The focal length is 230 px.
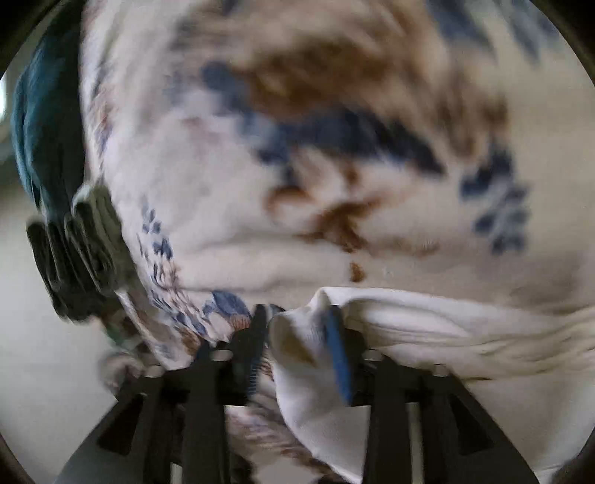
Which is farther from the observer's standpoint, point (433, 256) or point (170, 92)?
point (170, 92)

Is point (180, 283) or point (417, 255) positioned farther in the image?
point (180, 283)

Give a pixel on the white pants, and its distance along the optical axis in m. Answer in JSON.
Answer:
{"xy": [428, 328], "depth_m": 0.096}

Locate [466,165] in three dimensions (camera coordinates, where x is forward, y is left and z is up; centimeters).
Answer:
(6.0, -6.1, 3.0)

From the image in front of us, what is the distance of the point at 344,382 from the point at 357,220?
6.5 centimetres

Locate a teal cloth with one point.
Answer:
(41,123)

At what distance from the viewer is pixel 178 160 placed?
0.481ft

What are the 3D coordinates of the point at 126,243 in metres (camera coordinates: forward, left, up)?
(0.310, 0.283, 0.014)

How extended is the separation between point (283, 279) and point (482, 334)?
117 mm

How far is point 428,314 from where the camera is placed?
0.093m

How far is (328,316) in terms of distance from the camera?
107mm

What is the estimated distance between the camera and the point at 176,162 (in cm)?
14.9

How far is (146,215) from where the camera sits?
219 mm

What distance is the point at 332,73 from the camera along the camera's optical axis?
0.071m

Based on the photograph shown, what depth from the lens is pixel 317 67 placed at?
0.237 feet

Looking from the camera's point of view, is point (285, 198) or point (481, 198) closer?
point (481, 198)

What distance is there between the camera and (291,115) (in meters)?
0.089

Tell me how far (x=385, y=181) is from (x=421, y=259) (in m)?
0.035

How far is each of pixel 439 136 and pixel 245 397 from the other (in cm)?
11.6

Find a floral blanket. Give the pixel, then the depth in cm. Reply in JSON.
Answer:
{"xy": [298, 168], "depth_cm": 9.9}
